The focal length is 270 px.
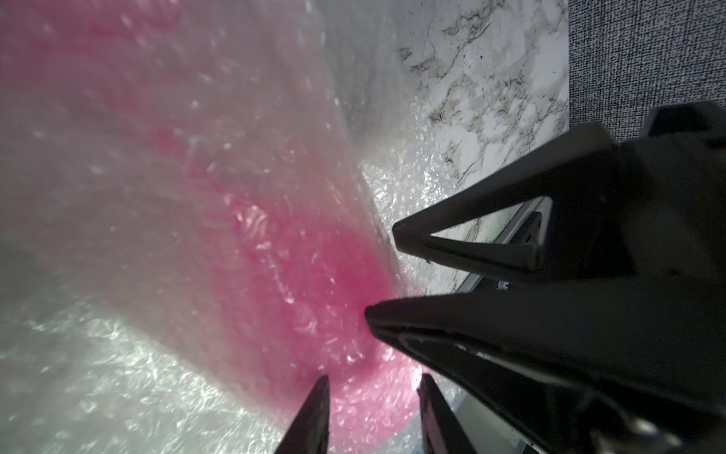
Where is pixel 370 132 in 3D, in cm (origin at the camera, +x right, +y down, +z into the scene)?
(0.5, -5.7, 17.6)

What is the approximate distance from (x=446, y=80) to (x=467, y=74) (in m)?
0.029

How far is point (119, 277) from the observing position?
4.44 inches

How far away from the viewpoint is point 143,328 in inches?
4.72

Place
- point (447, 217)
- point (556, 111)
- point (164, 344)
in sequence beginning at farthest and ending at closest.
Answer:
point (556, 111) > point (164, 344) > point (447, 217)

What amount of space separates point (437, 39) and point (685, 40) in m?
0.388

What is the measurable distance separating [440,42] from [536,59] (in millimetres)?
170

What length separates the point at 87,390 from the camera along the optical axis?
112 mm

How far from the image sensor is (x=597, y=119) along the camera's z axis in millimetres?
430

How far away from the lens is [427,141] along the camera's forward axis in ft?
0.692

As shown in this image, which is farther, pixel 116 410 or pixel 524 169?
pixel 116 410

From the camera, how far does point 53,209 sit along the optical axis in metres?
0.097

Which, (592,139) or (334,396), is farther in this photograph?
(334,396)

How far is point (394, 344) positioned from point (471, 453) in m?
0.040

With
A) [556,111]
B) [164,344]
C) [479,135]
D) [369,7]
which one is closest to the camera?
[164,344]

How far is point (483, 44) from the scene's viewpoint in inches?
9.21

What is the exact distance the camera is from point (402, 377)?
6.18 inches

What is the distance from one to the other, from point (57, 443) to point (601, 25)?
0.632 metres

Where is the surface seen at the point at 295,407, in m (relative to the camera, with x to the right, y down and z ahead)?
(-0.039, 0.099, 0.154)

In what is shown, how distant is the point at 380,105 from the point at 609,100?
0.450 metres

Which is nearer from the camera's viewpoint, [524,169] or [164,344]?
[524,169]

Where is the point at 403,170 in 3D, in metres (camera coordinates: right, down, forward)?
(0.031, -0.039, 0.201)

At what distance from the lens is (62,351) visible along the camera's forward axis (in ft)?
0.346
